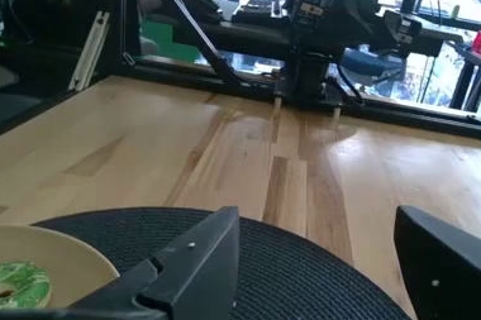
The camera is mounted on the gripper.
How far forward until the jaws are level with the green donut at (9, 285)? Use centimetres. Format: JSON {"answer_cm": 11.0}
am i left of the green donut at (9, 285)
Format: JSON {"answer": false}
